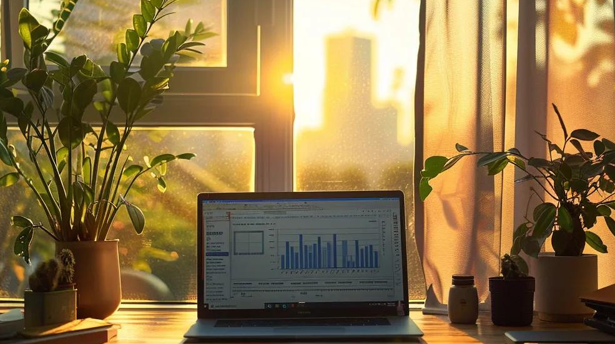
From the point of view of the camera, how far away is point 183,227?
6.82ft

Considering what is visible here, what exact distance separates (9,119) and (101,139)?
1.53 ft

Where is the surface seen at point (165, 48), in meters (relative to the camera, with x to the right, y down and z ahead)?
(-0.34, -0.29, 1.73)

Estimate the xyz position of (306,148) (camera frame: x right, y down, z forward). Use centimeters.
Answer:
(0, -7, 208)

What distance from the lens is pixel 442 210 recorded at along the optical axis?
1.87 meters

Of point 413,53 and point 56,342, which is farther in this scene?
point 413,53

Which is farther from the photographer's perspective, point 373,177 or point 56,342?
point 373,177

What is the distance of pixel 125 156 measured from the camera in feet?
6.81

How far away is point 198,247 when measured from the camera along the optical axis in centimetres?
171

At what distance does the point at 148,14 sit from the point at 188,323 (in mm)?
743

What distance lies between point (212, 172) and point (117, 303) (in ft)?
1.67

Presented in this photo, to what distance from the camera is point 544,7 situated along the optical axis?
1859 mm

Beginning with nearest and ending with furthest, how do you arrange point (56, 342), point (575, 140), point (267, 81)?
point (56, 342)
point (575, 140)
point (267, 81)

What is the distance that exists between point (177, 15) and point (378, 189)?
76cm

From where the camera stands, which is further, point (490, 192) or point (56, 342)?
point (490, 192)

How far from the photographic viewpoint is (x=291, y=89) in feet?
6.77

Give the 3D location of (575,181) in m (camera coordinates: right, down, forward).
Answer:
(0.58, 0.02, 1.59)

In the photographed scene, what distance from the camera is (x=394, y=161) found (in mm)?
2079

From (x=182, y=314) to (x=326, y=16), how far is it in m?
0.92

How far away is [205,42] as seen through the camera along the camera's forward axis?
82.5 inches

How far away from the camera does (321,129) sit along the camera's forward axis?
2.08 metres

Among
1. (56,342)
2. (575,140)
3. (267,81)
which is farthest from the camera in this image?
(267,81)

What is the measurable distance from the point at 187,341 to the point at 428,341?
0.49 m
